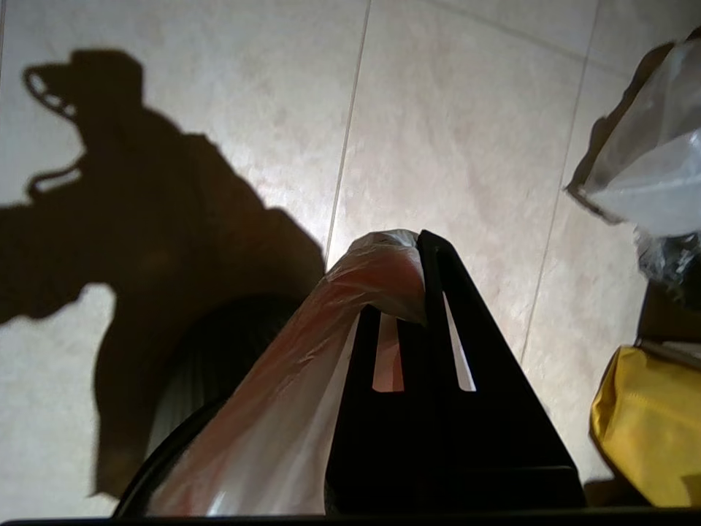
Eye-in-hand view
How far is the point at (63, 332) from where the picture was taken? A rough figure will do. about 452 millimeters
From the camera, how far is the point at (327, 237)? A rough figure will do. about 522 millimeters
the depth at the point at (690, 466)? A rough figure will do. about 599 millimeters
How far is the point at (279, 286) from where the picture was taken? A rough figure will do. about 513 millimeters
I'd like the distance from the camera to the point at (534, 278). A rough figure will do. about 628 millimeters
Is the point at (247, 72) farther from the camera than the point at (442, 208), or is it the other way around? the point at (442, 208)
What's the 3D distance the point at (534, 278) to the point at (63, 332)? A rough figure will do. about 546 millimeters
